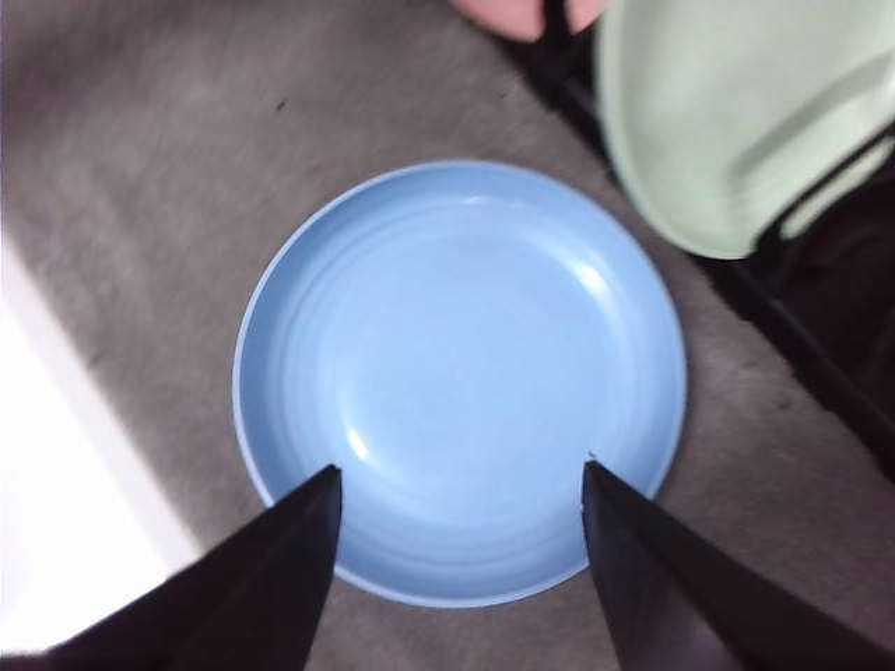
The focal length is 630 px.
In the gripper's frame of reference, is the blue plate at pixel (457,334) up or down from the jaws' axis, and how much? Down 1.5 inches.
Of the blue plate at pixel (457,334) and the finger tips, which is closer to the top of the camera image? The blue plate at pixel (457,334).
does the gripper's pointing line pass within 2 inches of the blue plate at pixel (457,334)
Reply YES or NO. YES.
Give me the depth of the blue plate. About 12.1 inches.
